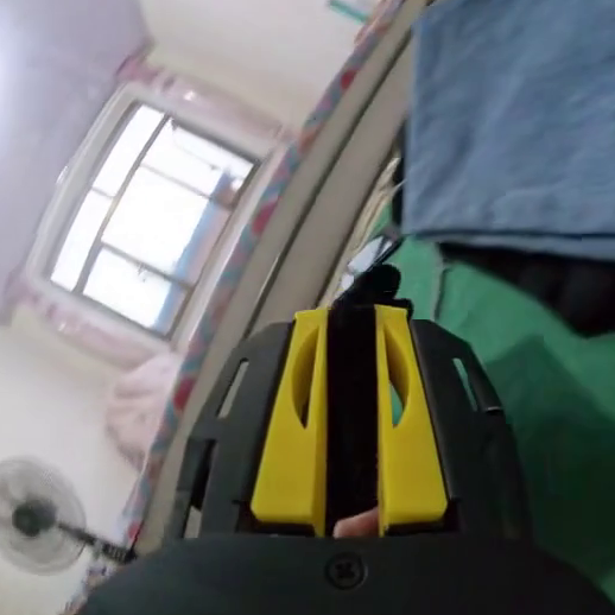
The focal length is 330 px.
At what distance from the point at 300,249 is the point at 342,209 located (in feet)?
1.023

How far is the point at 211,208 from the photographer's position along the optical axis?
12.602ft

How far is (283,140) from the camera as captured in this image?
11.917ft

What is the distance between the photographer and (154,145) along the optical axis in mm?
3623

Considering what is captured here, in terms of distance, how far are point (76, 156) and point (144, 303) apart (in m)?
2.023

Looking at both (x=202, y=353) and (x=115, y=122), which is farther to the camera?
(x=115, y=122)

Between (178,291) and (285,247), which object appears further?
(178,291)

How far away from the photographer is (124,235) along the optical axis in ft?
12.108

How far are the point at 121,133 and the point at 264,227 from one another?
3.293 metres

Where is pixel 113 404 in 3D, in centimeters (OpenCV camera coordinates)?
(-186.1, 88.0, 281.7)

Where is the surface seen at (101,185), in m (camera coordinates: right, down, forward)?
(-2.553, -1.471, 3.559)

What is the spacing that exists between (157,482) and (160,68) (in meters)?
4.285

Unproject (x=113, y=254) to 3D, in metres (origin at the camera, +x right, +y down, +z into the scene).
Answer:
(-2.353, -0.638, 3.675)

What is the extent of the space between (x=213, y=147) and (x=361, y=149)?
107.86 inches

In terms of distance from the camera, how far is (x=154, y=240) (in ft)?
12.366

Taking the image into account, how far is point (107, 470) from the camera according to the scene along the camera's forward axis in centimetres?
246.5

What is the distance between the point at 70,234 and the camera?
3.535 metres

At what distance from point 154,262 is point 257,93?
7.750 feet

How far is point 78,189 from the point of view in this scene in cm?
346.4

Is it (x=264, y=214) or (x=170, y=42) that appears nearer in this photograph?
(x=264, y=214)

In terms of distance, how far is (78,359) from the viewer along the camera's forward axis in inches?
136.17
